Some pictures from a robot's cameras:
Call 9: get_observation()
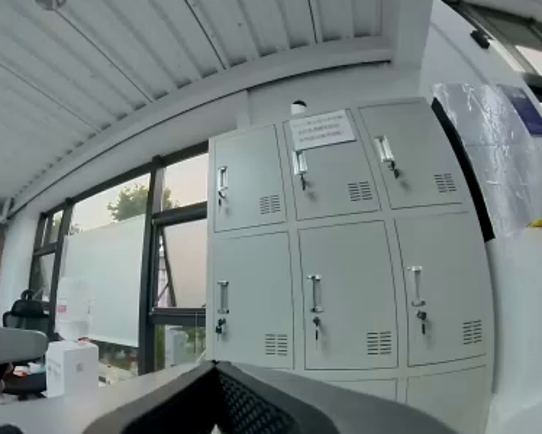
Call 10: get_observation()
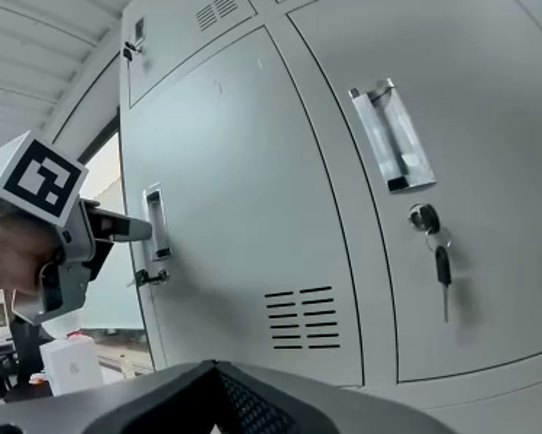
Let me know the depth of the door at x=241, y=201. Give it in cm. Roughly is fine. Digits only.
24
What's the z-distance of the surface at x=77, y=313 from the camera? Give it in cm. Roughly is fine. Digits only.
87
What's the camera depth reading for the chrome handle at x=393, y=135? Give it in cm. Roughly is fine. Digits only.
19
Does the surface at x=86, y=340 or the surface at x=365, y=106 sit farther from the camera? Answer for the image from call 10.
surface at x=86, y=340
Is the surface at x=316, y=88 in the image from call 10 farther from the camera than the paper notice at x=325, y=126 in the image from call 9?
No
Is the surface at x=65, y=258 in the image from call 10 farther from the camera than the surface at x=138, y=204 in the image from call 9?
No
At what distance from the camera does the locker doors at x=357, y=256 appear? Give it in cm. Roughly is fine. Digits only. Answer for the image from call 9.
64
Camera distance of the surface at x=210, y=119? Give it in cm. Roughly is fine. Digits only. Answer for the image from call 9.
180
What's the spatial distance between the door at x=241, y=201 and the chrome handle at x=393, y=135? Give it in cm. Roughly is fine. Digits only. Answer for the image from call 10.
16
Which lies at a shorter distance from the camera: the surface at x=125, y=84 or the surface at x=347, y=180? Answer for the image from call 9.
surface at x=347, y=180
